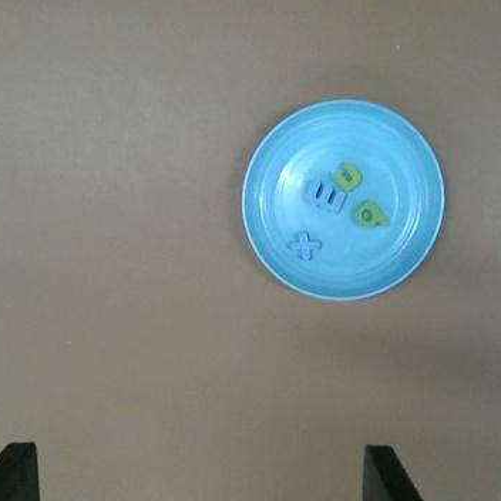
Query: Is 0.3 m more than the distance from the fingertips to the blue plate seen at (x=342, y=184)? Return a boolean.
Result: False
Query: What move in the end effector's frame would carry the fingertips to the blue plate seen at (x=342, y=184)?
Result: Right: 0.119 m, then up: 0.112 m, then forward: 0.412 m
